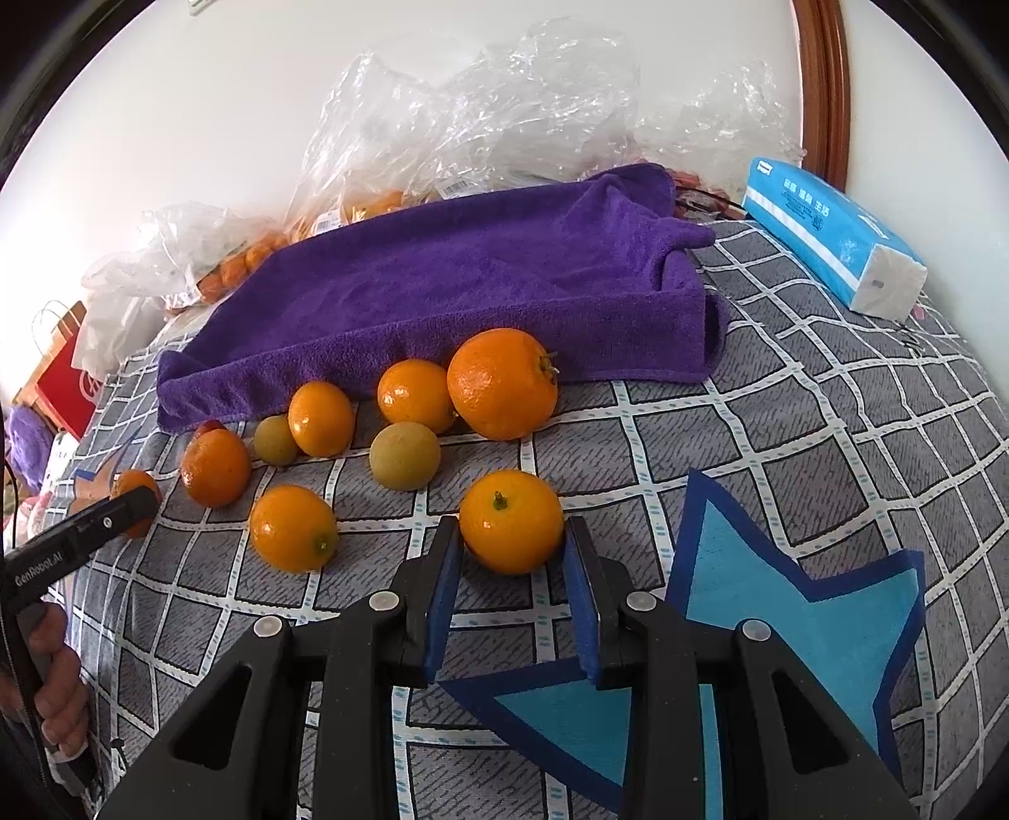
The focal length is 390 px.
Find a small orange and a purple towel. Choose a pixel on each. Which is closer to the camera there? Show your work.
Small orange: pixel (509, 513), depth ≈ 10.1 cm
Purple towel: pixel (586, 266), depth ≈ 23.3 cm
Compare the depths: 10.1 < 23.3
Answer: small orange
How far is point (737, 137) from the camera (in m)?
0.281
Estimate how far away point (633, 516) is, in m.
0.125
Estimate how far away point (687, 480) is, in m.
0.129
